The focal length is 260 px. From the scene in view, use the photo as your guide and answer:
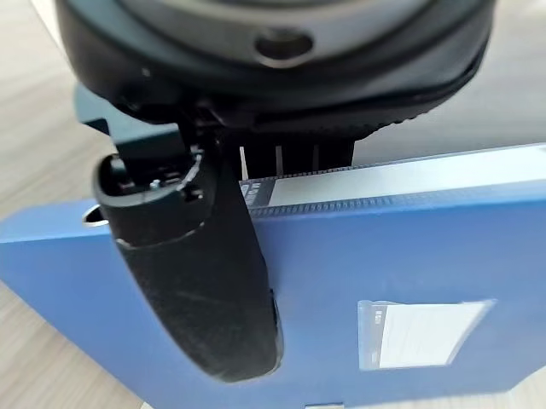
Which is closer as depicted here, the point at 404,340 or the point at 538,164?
the point at 538,164

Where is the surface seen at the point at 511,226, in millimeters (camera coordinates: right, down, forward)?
(91, 5, 97)

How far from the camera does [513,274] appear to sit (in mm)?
111

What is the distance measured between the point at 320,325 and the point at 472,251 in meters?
0.076

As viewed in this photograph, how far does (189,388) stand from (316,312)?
118 millimetres

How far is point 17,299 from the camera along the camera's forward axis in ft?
0.465

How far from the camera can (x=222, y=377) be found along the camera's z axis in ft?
0.322

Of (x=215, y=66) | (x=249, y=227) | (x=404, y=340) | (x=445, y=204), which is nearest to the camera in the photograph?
(x=215, y=66)

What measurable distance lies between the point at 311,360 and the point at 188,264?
0.124 metres

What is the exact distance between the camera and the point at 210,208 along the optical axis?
62 mm

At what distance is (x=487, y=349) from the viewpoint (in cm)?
15.1

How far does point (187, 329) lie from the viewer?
81mm

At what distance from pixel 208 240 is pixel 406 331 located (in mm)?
135

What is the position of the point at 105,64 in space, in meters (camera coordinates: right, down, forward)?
(-0.029, -0.025, 0.044)

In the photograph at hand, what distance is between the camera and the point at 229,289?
0.075 metres

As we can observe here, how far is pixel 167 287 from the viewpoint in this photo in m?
0.071

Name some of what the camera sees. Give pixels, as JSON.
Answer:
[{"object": "blue folder", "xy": [401, 265]}]

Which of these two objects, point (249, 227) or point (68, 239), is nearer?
point (249, 227)
